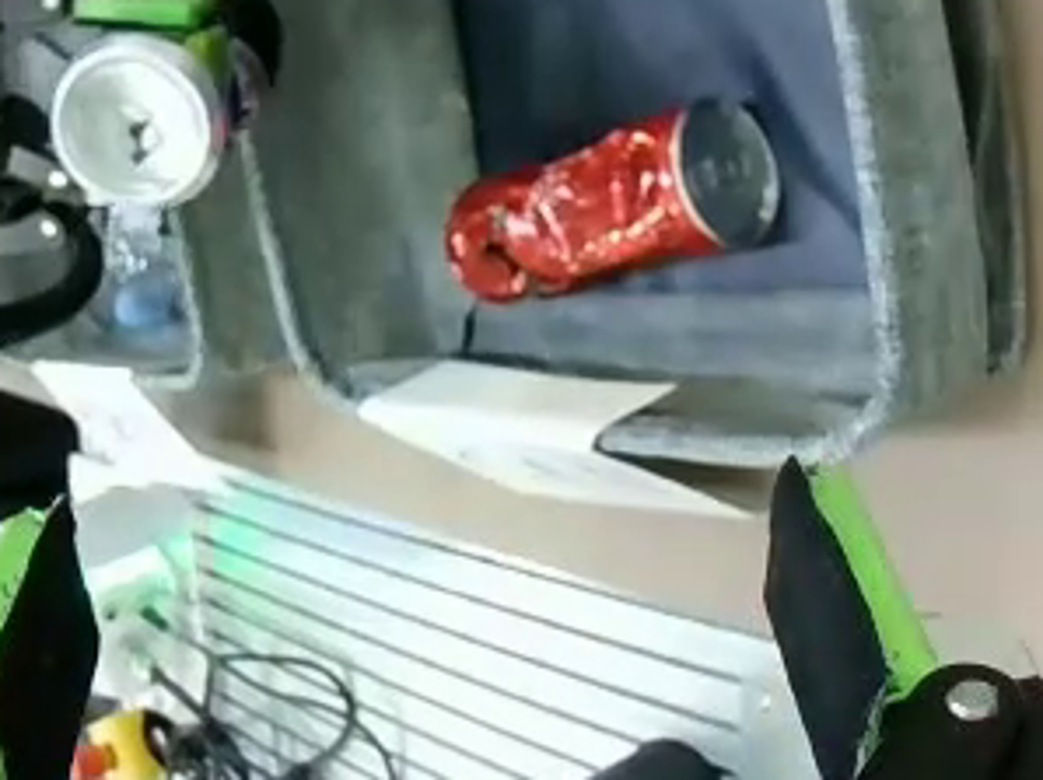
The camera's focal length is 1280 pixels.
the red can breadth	4.4 cm
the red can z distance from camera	41.1 cm
